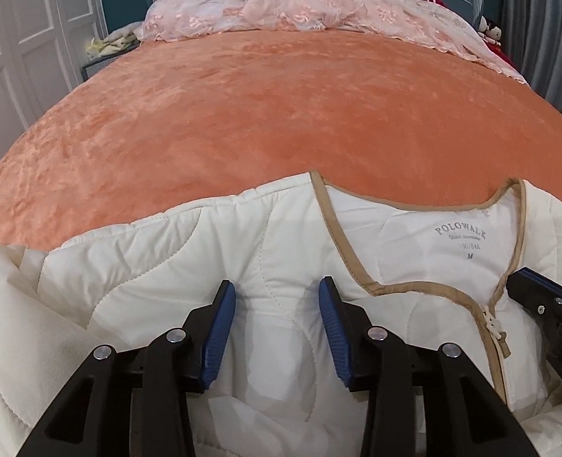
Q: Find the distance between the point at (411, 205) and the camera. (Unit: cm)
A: 14.8 cm.
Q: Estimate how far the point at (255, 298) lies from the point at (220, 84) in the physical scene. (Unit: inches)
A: 11.2 in.
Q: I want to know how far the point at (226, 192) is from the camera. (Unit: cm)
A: 15.8 cm.
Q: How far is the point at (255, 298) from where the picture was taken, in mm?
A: 111 mm.
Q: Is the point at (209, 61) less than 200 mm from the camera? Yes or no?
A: No.
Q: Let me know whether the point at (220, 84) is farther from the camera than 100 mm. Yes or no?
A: Yes.
